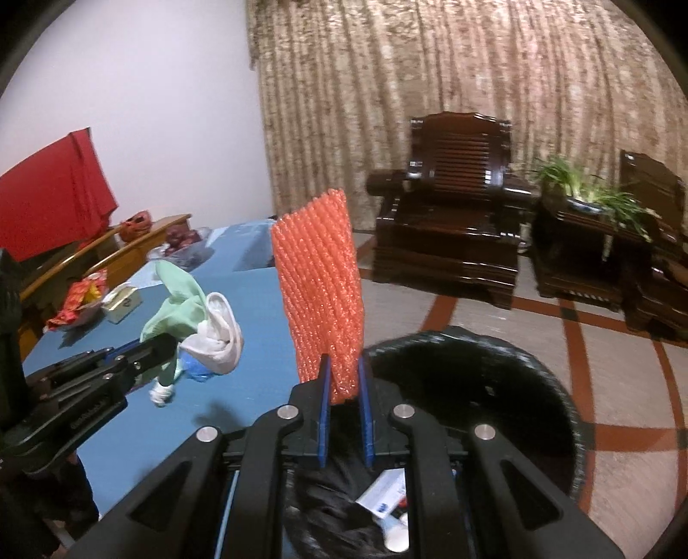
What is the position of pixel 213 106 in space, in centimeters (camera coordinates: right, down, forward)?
(-116.2, -166.1, 170.1)

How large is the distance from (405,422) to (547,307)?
4.881 ft

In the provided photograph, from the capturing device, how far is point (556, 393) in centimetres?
22.6

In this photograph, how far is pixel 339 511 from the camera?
0.923 ft

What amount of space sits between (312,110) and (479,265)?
6.414 feet

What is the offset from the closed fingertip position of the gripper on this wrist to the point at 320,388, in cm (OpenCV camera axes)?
(-1.0, -0.1, -3.7)

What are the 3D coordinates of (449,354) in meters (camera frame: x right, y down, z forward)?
(0.142, 0.083, 0.331)

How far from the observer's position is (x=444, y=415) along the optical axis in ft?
1.215

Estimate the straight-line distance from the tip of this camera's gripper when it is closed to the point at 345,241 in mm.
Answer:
68

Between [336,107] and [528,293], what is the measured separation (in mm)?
2048

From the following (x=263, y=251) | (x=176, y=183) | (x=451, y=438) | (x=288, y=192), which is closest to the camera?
(x=451, y=438)

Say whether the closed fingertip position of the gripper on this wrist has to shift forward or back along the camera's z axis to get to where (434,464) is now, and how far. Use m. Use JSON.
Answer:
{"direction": "back", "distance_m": 0.075}

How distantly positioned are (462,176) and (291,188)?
1.678 metres

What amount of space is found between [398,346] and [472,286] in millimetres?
1214

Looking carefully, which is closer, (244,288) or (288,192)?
(244,288)

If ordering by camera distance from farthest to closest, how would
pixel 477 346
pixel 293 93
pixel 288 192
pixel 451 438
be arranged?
pixel 288 192, pixel 293 93, pixel 477 346, pixel 451 438

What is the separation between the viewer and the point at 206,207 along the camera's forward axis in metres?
1.946

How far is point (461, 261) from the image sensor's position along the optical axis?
121.2 centimetres

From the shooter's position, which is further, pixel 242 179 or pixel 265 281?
pixel 242 179

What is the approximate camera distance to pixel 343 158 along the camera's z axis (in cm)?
210.7

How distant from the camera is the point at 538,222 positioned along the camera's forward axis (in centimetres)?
138.1

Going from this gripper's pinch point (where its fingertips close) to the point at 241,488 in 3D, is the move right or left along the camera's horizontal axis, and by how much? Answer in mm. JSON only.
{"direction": "left", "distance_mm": 26}

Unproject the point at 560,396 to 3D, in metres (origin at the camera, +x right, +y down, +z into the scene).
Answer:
(0.259, 0.124, 0.219)

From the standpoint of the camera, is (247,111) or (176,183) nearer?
(176,183)

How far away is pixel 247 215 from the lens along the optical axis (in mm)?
2388

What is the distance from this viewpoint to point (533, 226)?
57.80 inches

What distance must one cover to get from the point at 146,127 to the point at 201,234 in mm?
1421
